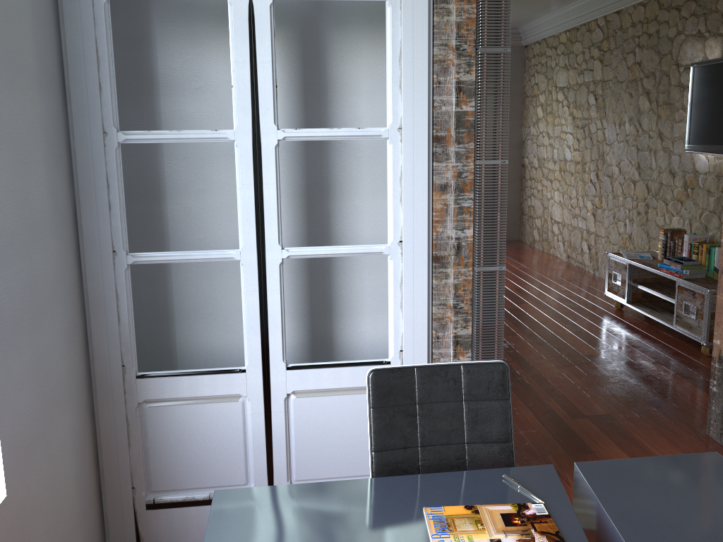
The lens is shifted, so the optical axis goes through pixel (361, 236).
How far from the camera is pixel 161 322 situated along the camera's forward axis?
2637 mm

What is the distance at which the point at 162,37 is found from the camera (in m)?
2.46

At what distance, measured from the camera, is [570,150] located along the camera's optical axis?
24.7 feet

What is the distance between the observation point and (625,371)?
4177mm

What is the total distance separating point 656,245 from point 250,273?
4736 mm

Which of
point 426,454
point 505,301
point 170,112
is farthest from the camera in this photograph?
point 505,301

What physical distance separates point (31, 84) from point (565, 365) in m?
3.67

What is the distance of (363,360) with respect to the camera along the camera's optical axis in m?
2.41

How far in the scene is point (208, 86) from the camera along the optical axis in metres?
2.51

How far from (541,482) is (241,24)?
1.72 m

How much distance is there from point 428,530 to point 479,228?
115 cm

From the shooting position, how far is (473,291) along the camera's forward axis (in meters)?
2.39

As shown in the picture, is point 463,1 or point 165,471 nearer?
point 463,1

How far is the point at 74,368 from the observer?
2143 millimetres

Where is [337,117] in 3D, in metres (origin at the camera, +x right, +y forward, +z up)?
(-0.10, 2.59, 0.49)

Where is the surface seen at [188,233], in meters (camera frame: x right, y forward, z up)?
(-0.72, 2.59, 0.01)

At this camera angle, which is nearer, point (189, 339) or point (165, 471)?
point (165, 471)

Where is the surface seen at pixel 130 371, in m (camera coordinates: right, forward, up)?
(-0.85, 2.30, -0.50)

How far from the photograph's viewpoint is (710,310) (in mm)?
4281

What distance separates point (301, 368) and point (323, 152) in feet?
2.90

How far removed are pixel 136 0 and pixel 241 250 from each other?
1074 millimetres

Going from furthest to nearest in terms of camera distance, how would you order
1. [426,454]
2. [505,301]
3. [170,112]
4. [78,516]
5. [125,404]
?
1. [505,301]
2. [170,112]
3. [125,404]
4. [78,516]
5. [426,454]

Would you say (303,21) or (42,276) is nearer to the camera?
(42,276)
